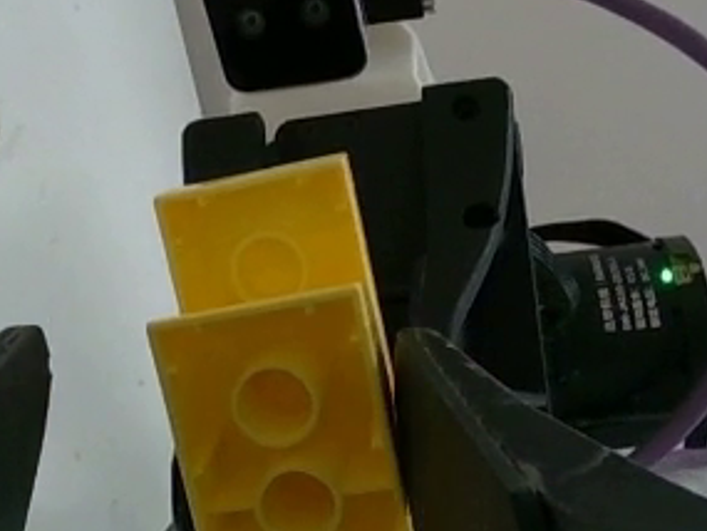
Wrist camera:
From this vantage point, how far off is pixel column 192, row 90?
72.1 cm
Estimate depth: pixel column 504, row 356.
23.2 cm
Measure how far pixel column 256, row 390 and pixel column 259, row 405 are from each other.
0.2 cm
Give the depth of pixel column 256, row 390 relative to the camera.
13.9 cm
